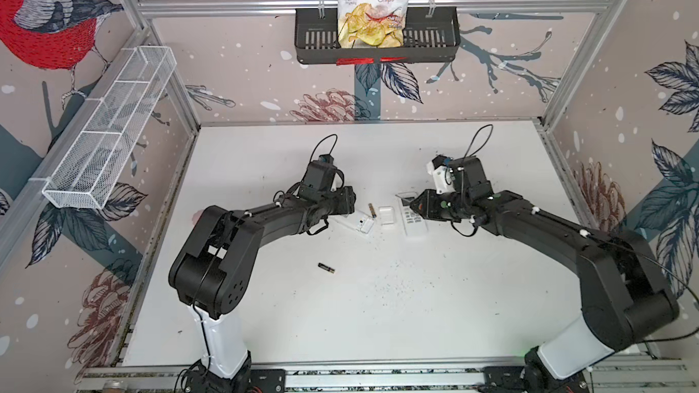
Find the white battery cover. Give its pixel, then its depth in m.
(386, 215), 1.013 m
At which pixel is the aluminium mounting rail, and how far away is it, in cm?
(391, 389), 75.6 cm
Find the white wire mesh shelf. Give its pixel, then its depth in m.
(105, 132), 0.785 m
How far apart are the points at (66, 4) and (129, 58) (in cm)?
16.0
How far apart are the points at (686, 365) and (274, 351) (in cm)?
86.9
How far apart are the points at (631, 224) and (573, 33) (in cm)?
53.0
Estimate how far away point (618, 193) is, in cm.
95.2
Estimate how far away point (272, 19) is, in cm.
99.9
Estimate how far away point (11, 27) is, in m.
0.628
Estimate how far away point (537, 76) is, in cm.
115.1
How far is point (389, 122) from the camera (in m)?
1.266
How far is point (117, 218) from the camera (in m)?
0.895
